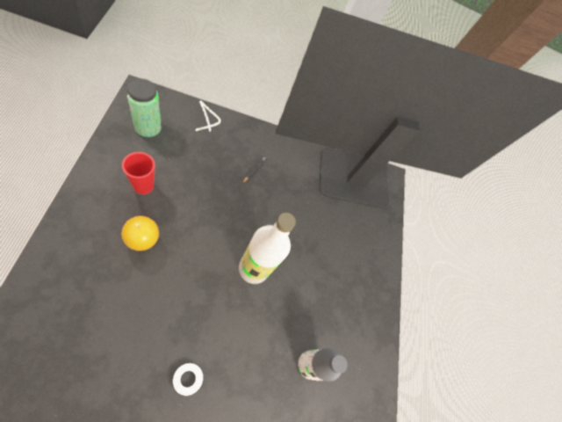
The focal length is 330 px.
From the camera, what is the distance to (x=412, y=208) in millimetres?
2042

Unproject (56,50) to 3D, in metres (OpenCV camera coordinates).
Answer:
(-1.252, -0.894, 1.867)

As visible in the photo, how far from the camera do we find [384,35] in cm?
59.0

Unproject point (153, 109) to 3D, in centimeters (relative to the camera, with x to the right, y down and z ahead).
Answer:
(-30.9, -24.5, 81.0)

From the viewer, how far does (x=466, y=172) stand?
931 mm

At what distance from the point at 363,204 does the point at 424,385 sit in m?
1.157

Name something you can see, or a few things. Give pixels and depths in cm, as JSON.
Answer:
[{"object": "monitor", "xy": [400, 97], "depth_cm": 71.1}, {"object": "cup", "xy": [140, 169], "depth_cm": 80.8}, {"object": "bottle", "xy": [267, 250], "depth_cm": 62.1}]

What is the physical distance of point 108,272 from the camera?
73.3cm

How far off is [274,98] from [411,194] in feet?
3.462

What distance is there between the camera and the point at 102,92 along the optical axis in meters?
1.829

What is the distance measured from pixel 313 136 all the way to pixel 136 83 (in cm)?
44.0

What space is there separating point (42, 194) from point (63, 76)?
71.3 centimetres

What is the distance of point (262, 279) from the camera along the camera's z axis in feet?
2.540

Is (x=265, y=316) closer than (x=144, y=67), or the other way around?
(x=265, y=316)

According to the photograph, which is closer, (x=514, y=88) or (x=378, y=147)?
(x=514, y=88)

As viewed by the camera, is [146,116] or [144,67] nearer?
[146,116]

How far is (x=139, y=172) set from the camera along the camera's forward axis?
81.7 centimetres

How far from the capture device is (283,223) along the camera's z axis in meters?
0.552
